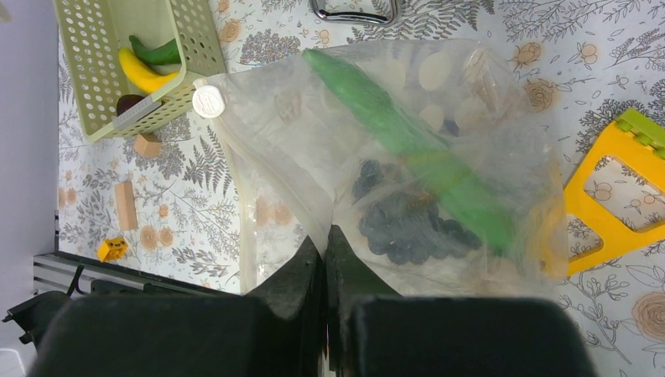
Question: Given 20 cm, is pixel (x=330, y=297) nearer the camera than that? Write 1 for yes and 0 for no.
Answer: 1

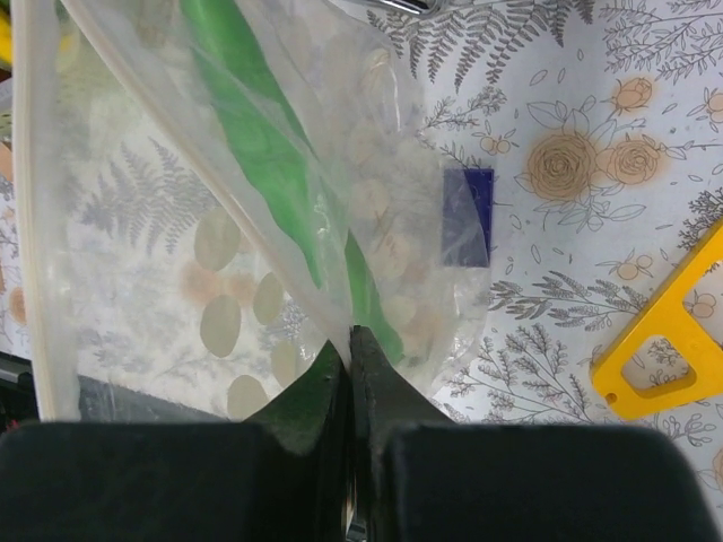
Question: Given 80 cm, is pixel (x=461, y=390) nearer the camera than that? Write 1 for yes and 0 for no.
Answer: 1

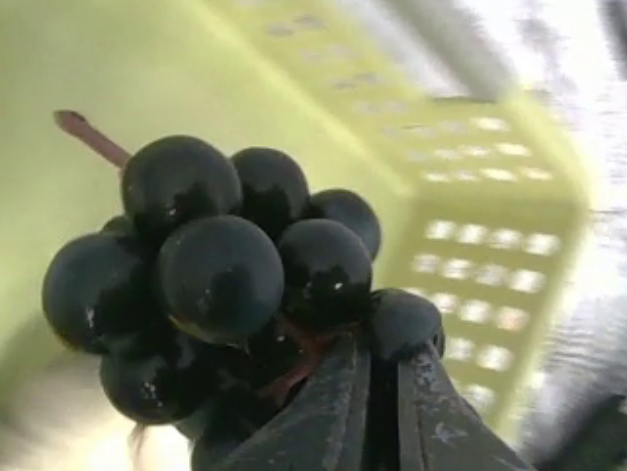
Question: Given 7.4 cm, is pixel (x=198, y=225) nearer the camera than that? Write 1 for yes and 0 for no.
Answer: 0

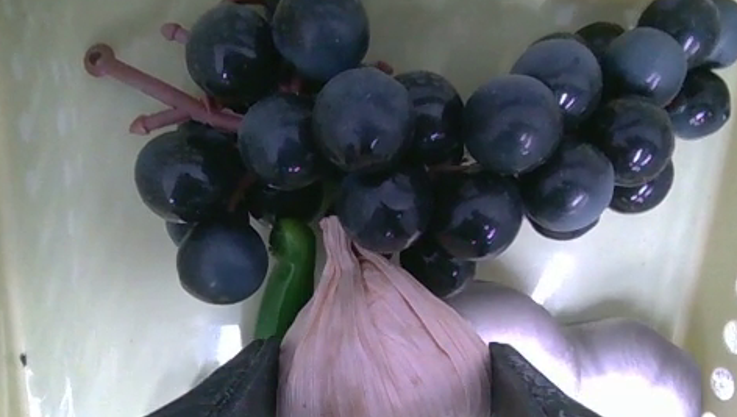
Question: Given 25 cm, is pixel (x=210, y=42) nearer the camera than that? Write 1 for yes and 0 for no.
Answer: 1

